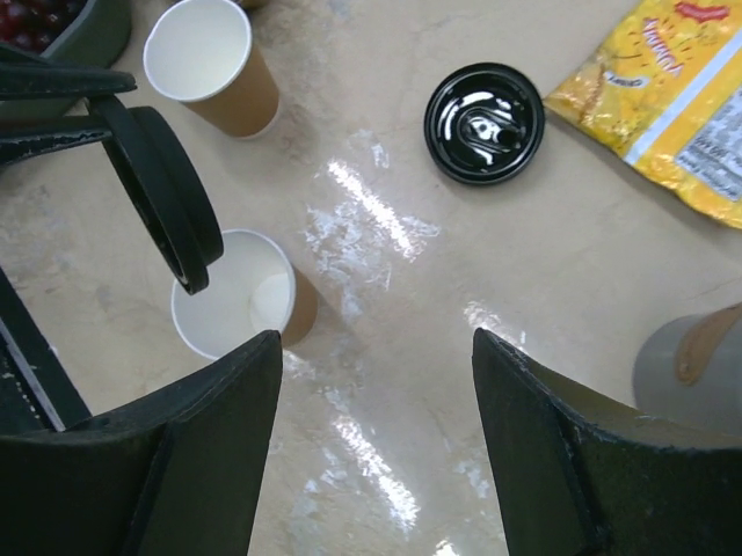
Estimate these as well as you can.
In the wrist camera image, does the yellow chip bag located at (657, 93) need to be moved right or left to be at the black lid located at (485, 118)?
left

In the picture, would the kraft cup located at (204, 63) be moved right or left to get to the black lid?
right

